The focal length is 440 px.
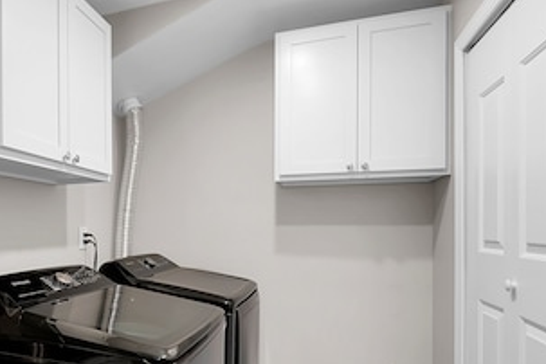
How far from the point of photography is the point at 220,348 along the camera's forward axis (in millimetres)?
1638

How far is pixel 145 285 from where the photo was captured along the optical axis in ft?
6.62

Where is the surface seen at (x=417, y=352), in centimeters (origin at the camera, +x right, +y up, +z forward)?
(76, -96, 258)

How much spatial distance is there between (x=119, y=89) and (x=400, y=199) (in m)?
1.74

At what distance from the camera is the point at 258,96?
9.45ft

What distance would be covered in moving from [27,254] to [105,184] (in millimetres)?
872

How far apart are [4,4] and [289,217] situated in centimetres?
189

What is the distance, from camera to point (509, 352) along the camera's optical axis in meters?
1.60

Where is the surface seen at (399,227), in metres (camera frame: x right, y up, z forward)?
(0.65, -0.28, 2.68)

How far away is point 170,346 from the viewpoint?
1111mm

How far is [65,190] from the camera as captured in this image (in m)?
2.18

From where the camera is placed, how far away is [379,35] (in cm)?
252

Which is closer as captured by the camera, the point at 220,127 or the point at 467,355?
the point at 467,355

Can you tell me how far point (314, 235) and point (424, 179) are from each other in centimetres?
64

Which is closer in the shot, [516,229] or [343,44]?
[516,229]

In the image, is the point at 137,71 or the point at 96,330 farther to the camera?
the point at 137,71

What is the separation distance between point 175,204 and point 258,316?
0.90 m

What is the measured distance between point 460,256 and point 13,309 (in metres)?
1.80

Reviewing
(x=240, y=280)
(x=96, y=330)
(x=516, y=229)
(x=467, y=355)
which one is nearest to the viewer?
(x=96, y=330)

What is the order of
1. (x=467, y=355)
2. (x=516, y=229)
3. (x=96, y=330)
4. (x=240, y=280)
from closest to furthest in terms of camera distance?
1. (x=96, y=330)
2. (x=516, y=229)
3. (x=467, y=355)
4. (x=240, y=280)

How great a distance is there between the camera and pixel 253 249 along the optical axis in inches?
109

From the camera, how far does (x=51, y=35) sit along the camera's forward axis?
5.15ft

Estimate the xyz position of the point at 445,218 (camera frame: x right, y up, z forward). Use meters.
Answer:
(0.77, -0.20, 2.35)
